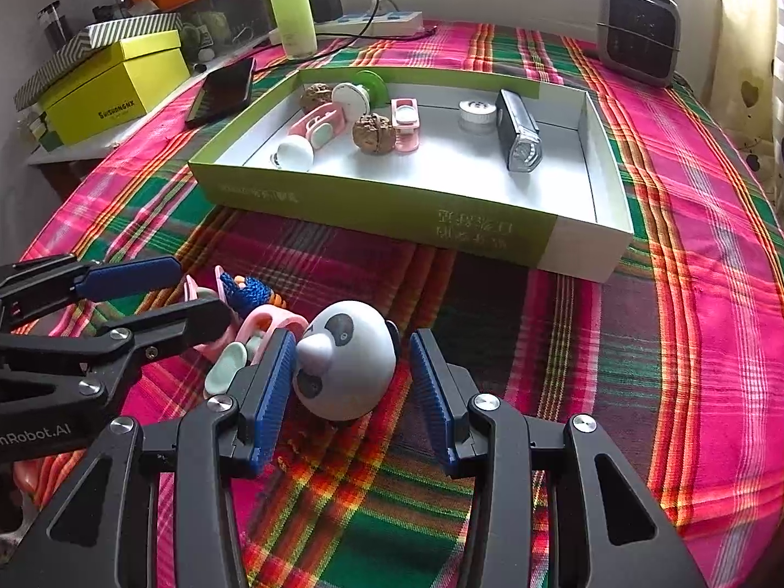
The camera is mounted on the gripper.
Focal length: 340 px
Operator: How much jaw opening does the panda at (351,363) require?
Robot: 3.4 cm.
